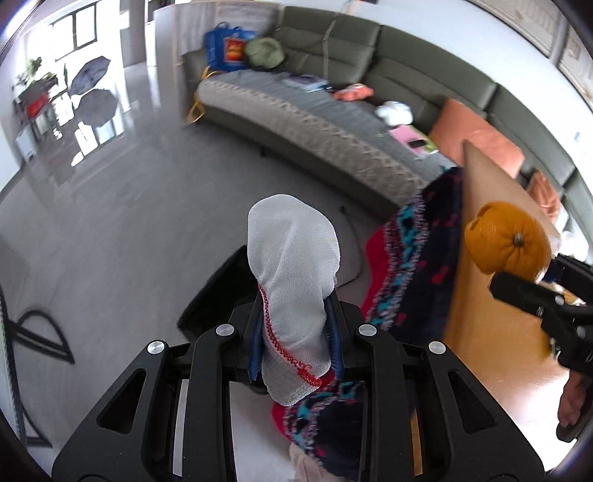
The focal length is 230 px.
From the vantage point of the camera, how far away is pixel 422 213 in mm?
609

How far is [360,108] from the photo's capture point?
1020mm

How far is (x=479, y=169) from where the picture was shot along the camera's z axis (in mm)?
390

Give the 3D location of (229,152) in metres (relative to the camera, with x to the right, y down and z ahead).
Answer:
(-0.428, -0.523, 1.313)

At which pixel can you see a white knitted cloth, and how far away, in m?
(293, 267), 0.086 m

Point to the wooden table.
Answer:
(482,297)

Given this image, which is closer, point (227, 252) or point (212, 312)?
point (212, 312)

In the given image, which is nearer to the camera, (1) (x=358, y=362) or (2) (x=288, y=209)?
(1) (x=358, y=362)

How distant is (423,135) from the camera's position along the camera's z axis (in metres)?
0.967

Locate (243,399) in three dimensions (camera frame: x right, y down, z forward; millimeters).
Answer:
(-189, 558, 623)

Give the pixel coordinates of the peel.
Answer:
(507,241)

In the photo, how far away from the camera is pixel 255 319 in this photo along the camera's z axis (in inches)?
3.25

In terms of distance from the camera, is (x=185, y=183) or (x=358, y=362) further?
(x=185, y=183)

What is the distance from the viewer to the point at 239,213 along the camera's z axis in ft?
3.516

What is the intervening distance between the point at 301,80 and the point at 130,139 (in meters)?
1.387

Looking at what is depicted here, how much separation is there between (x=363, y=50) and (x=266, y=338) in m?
1.559

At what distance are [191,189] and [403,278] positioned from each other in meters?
1.079

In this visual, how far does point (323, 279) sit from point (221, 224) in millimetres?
1005

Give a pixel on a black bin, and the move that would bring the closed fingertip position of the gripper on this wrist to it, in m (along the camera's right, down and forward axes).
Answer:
(218, 297), offset (-0.255, 0.158, 0.557)

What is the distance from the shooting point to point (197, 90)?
111.3cm

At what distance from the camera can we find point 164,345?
0.064m
